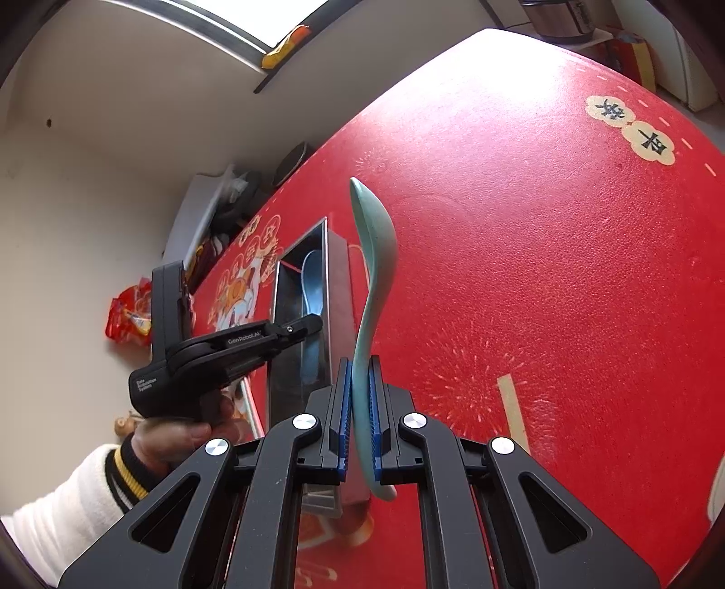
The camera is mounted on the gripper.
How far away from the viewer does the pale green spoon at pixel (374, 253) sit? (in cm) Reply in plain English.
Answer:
Around 10.9 cm.
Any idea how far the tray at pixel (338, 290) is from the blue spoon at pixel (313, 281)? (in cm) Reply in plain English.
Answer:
Around 5.0 cm, point to point.
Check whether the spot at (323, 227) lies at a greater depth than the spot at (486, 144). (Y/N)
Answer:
Y
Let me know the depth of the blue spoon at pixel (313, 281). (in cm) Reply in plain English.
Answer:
Around 29.9 cm.
